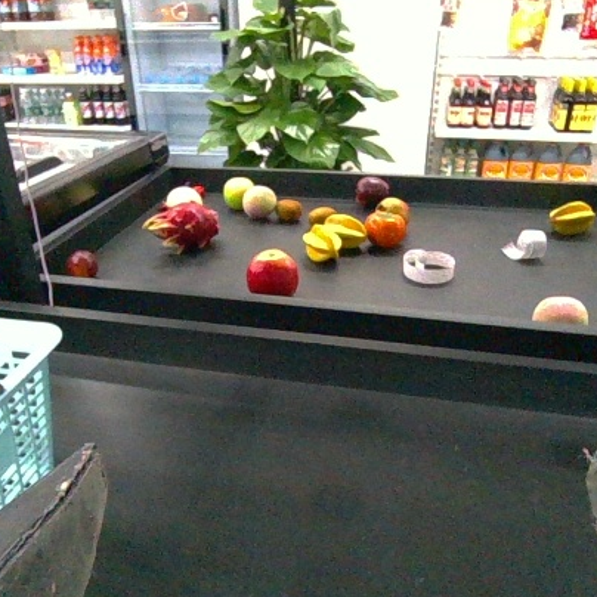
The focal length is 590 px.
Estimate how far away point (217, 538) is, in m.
0.617
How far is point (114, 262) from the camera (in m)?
1.251
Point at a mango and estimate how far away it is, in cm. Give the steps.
Location: (572, 219)
Edge pixels: (548, 219), (594, 219)
Apparent size = 594 - 548 = 46 px
Real size ≈ 9.7 cm
Depth = focal length * real size / apparent size = 590 * 9.7 / 46 = 124.4 cm
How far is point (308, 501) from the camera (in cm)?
65.5
